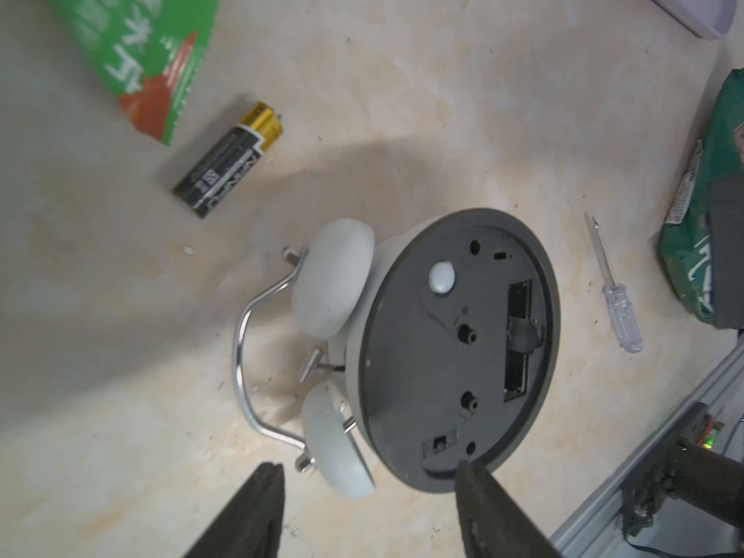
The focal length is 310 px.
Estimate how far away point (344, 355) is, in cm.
12.2
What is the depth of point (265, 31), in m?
0.129
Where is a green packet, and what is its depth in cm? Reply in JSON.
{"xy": [142, 36], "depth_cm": 8.0}
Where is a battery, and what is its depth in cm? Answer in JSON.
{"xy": [242, 146], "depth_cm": 12.1}
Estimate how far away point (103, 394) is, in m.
0.118
